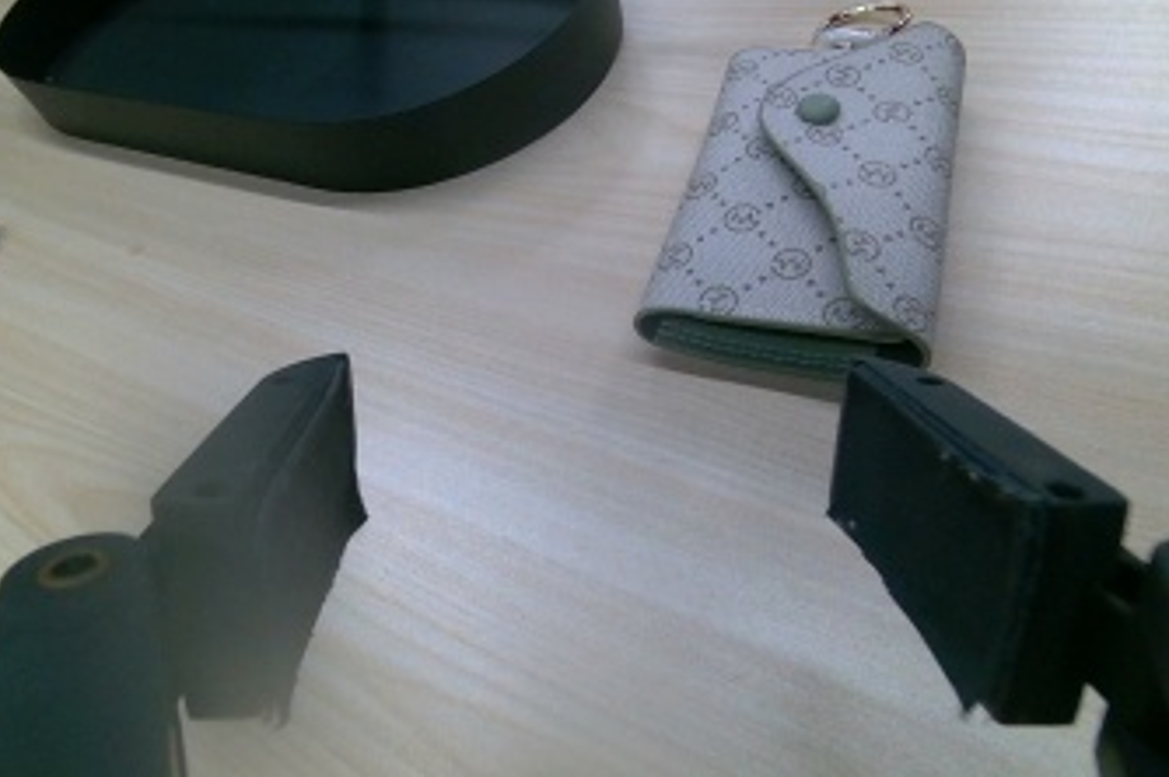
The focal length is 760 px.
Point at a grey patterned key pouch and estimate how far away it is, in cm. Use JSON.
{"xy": [792, 288], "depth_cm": 17.0}
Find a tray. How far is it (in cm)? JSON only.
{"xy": [344, 64], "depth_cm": 30.5}
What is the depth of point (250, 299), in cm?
23.8
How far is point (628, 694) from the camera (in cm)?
14.6
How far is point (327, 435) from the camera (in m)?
0.088
